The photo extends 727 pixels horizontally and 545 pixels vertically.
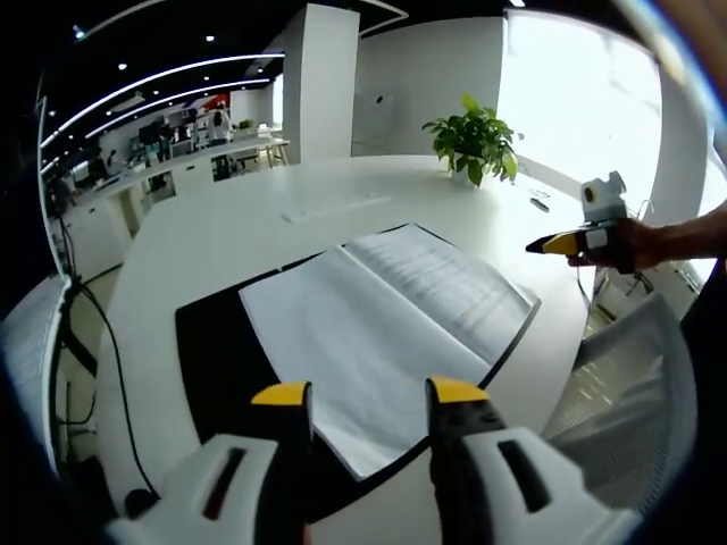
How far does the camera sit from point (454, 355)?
24.2cm

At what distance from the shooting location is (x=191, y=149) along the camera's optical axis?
9.065ft

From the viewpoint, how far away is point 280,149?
7.468ft

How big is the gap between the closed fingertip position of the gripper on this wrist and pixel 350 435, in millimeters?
105

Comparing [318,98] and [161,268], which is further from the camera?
[318,98]

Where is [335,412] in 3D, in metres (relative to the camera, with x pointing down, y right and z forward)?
(0.129, -0.029, 0.193)

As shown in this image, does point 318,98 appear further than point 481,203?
Yes

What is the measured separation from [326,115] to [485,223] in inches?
105.80

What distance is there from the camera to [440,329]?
269 millimetres

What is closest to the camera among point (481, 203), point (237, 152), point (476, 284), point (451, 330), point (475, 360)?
point (475, 360)

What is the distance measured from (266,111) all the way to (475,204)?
7305 mm

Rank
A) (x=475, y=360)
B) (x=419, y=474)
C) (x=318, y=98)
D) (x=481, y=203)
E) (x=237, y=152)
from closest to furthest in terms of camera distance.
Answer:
(x=419, y=474)
(x=475, y=360)
(x=481, y=203)
(x=318, y=98)
(x=237, y=152)

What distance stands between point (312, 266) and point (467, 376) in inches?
10.49

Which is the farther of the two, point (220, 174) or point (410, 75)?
point (220, 174)

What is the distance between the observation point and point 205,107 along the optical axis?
170.63 inches

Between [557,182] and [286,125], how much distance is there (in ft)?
10.251

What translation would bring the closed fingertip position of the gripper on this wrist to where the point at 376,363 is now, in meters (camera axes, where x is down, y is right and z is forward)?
(0.036, 0.006, 0.121)

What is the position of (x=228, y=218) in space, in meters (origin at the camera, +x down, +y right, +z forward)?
(-0.135, -0.347, 0.519)

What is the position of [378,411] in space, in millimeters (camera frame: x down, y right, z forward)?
(129, 10, 195)

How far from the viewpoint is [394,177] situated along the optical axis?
2.775ft

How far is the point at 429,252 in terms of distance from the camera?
16.08 inches

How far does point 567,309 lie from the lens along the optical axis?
312 millimetres

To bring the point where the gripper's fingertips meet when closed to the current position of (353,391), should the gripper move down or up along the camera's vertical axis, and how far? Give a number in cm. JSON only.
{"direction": "down", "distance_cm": 5.6}

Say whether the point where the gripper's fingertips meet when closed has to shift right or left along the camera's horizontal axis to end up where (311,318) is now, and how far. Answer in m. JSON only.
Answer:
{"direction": "left", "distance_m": 0.072}

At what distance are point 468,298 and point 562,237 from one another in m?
0.158

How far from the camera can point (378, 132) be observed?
305.9 cm

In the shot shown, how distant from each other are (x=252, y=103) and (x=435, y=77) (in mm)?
5608
